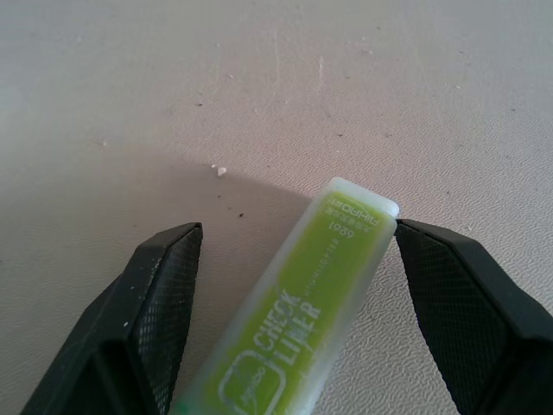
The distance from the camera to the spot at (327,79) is 161 mm.
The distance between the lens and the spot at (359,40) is 180 mm.
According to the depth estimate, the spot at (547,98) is 158 mm from the camera.
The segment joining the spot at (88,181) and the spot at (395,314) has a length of 113 mm.
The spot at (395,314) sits 100 mm from the camera.
